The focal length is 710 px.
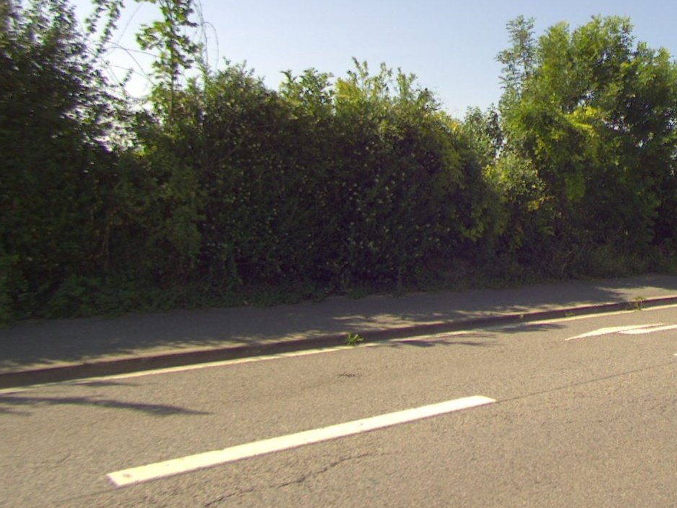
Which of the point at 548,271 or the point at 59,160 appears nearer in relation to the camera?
the point at 59,160

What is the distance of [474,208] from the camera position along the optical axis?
13303 millimetres

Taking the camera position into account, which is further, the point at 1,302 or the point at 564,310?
the point at 564,310

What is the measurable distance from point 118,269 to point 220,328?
7.39 feet

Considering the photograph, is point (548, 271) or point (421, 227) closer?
point (421, 227)

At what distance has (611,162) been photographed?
1591 centimetres

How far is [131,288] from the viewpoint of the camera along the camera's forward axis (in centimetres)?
1049

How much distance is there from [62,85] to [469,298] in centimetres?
658

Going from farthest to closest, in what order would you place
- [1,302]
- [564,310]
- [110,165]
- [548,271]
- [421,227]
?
[548,271] → [421,227] → [564,310] → [110,165] → [1,302]

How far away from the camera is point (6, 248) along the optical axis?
926 centimetres

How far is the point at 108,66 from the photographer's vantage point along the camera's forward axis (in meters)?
9.69

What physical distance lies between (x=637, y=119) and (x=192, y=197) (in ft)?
35.2

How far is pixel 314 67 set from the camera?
11.5 meters

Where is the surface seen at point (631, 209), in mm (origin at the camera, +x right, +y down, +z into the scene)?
(7003, -1011, 16196)

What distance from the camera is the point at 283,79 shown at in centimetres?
1082

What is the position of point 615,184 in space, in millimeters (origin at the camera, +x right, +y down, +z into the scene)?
(6497, -1561, 15943)

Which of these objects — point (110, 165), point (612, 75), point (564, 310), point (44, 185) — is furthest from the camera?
point (612, 75)

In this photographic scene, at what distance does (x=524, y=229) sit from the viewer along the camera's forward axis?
1407 centimetres

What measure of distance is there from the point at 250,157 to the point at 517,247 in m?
6.47

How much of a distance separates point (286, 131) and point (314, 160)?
0.68 meters

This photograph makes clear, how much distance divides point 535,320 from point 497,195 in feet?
11.9

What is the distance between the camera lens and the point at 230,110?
35.2 ft

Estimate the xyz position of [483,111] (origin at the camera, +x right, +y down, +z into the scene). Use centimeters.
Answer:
(358, -339, 1718)
